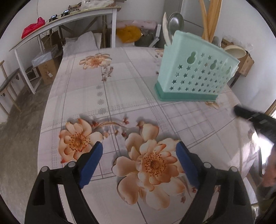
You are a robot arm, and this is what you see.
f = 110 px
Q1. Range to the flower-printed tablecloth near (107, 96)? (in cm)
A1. Roughly 20.8 centimetres.

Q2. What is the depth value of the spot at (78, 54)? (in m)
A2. It's roughly 0.321 metres from the lens.

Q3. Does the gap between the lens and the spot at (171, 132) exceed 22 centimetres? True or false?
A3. false

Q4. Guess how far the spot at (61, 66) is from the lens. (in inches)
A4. Depth: 10.8 inches.

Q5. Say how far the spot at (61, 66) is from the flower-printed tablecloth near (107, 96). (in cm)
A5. 25.7 centimetres

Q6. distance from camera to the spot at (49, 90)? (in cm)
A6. I'd estimate 84.4 centimetres.

